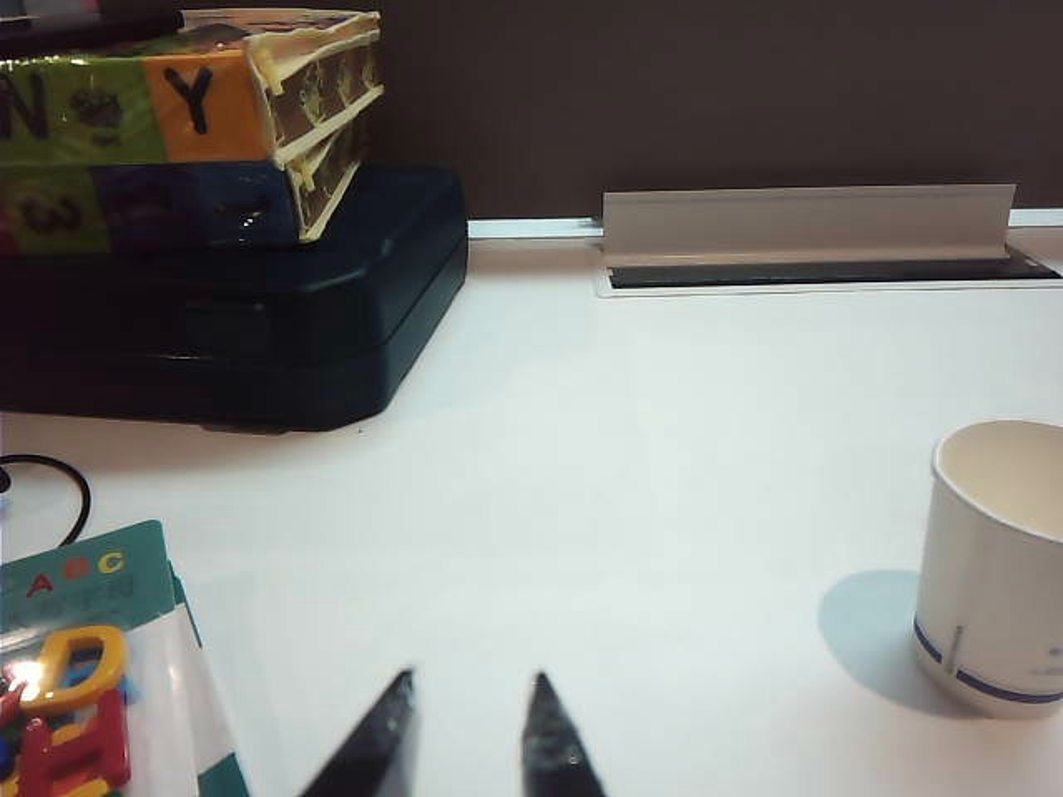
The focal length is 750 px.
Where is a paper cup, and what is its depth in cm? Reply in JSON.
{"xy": [997, 567], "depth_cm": 23.4}
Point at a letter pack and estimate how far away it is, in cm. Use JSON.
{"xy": [75, 666], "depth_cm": 24.2}
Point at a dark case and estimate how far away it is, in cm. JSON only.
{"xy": [251, 317], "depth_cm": 39.9}
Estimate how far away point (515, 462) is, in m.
0.404
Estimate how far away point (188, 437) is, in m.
0.431
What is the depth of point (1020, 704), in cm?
25.9
